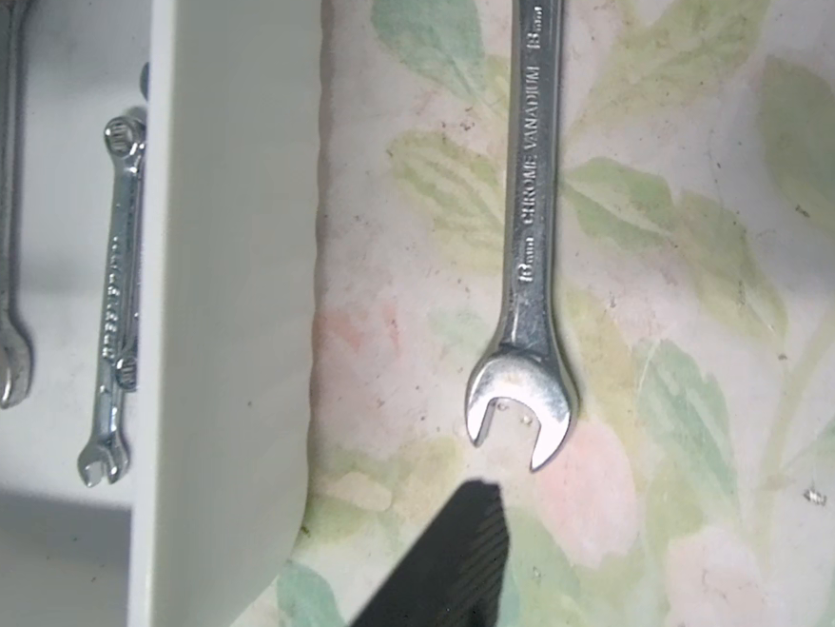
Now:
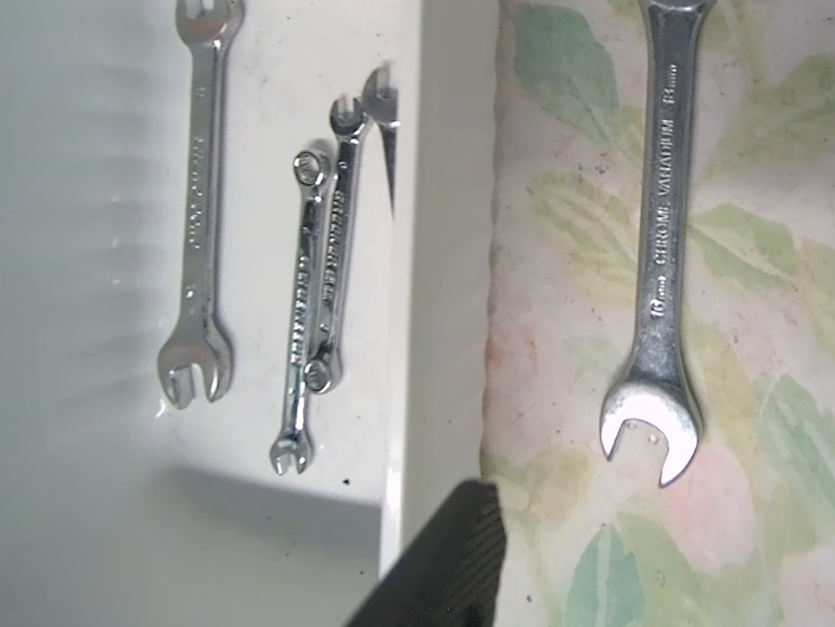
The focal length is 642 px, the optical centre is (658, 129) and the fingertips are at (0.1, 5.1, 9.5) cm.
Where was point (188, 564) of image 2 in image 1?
out of view
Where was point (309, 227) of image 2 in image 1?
[124, 203]
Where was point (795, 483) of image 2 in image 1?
[679, 459]
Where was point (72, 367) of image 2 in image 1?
out of view
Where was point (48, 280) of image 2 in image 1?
out of view
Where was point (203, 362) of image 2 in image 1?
out of view
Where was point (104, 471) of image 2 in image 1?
out of view
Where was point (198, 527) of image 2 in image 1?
out of view
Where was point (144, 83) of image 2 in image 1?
out of view
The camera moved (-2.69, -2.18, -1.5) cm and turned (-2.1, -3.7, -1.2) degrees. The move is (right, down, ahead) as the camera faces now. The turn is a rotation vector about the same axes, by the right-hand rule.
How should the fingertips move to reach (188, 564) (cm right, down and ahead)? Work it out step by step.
Same point in image 1: out of view, so can't triangulate
Depth ≈ 23.0 cm
Right of the camera ≈ -17.0 cm
Down from the camera ≈ 14.5 cm
From the fingertips = (right, down, depth) - fingertips = (-17.0, 14.5, 23.0) - (0.1, 5.1, 9.5) = (-17.1, 9.4, 13.5) cm
Between the fingers? no
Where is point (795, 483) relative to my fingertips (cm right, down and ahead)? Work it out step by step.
Same point in image 1: (679, 459)
Lens distortion: small
With the camera's turn undone = (679, 459) rotated by (2.1, 3.7, 1.2) degrees = (713, 432)
Shift in x = 713 - 795 = -82 px
Pixels from centre = 713 - 658 = 55 px
Depth = (focal length × move right - pixels from centre × move ahead) / shift = (642 × (-2.69) - 55 × (-1.5)) / (-82) = (-1726.98 - (-82.5)) / (-82) = -1644.48 / (-82) = 20.1 cm
Right of the camera ≈ 4.3 cm
Down from the camera ≈ 10.3 cm
From the fingertips = (right, down, depth) - fingertips = (4.3, 10.3, 20.1) - (0.1, 5.1, 9.5) = (4.2, 5.2, 10.6) cm
Between the fingers? no
